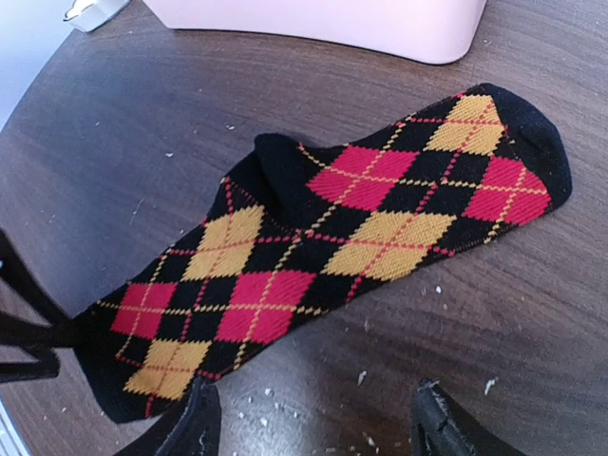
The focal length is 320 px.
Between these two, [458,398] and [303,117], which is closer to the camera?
[458,398]

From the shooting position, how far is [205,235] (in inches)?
6.45

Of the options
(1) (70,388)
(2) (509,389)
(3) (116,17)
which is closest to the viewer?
(2) (509,389)

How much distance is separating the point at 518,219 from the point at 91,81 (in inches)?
16.19

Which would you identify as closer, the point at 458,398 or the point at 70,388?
the point at 458,398

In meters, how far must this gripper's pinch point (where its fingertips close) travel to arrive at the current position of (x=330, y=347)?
0.044

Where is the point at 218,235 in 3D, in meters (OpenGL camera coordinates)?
(-0.046, -0.005, -0.160)

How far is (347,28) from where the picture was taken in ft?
0.560

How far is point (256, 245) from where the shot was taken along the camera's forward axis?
151 millimetres

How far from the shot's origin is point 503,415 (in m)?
0.104

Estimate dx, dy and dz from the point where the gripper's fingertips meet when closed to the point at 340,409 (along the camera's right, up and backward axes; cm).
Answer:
(1.2, -2.5, -3.2)

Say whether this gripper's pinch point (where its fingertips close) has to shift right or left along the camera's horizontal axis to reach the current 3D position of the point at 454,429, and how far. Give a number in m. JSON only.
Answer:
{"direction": "right", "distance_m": 0.032}

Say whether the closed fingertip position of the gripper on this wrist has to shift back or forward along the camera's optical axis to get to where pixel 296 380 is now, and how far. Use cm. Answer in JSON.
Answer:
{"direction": "forward", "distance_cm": 4.1}

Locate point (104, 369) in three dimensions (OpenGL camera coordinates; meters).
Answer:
(-0.121, -0.085, -0.151)

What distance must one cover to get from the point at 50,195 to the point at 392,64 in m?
0.308

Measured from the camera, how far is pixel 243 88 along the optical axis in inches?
7.97

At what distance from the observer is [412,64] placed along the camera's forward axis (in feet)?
0.572

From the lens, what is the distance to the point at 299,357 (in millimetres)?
136

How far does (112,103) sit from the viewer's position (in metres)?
0.249

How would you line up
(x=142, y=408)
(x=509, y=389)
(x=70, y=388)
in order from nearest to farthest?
(x=509, y=389) < (x=142, y=408) < (x=70, y=388)

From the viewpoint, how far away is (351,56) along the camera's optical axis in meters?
0.188

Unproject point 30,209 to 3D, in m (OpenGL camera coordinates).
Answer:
(-0.280, 0.017, -0.240)

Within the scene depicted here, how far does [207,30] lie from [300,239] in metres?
0.225

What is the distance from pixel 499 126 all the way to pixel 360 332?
118mm

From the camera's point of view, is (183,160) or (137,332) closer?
(137,332)

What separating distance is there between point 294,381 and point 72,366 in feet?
0.537

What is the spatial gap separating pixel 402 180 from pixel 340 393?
0.330 ft
